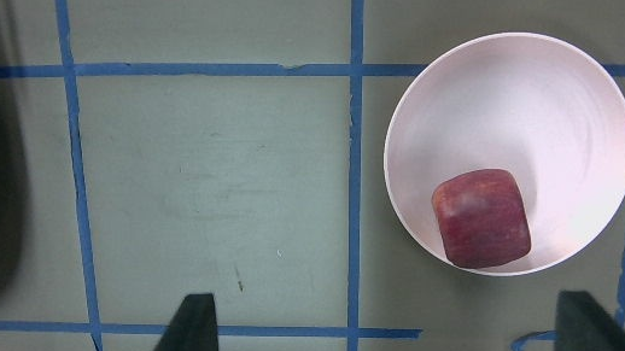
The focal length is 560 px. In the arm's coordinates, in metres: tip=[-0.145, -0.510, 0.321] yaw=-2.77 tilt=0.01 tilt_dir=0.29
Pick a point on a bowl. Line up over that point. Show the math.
Bowl: pixel (520, 103)
Where the gripper would land: (370, 138)
Gap right in the image ≈ 0.122 m
Gap up in the image ≈ 0.029 m
Image right, in the arm's axes = (cos(yaw), sin(yaw)) = (cos(-2.77), sin(-2.77)) = (-0.932, -0.363)
Image up, in the arm's axes = (-sin(yaw), cos(yaw)) = (0.363, -0.932)
Move = gap right × image right + gap up × image up = 0.122 × (-0.932, -0.363) + 0.029 × (0.363, -0.932) = (-0.103, -0.071) m
Target = tip + move = (-0.145, -0.510) + (-0.103, -0.071) = (-0.248, -0.581) m
Distance to move = √((-0.103)² + (-0.071)²) = 0.125 m
Already lined up (within 0.02 m)? 0.125 ≥ 0.02, so no
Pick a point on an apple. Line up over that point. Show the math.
Apple: pixel (477, 205)
Where the gripper would land: (370, 138)
Gap right in the image ≈ 0.076 m
Gap up in the image ≈ -0.039 m
Image right, in the arm's axes = (cos(yaw), sin(yaw)) = (cos(-2.77), sin(-2.77)) = (-0.932, -0.363)
Image up, in the arm's axes = (-sin(yaw), cos(yaw)) = (0.363, -0.932)
Move = gap right × image right + gap up × image up = 0.076 × (-0.932, -0.363) + (-0.039) × (0.363, -0.932) = (-0.085, 0.009) m
Target = tip + move = (-0.145, -0.510) + (-0.085, 0.009) = (-0.230, -0.501) m
Distance to move = √((-0.085)² + 0.009²) = 0.085 m
Already lined up (within 0.02 m)? 0.085 ≥ 0.02, so no
